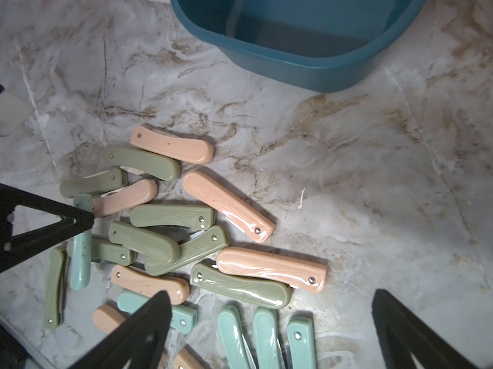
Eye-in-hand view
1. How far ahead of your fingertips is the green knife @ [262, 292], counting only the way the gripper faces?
2.3 inches more.
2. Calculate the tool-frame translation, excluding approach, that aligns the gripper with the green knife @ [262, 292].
Move 0.4 inches to the left and 2.8 inches down.
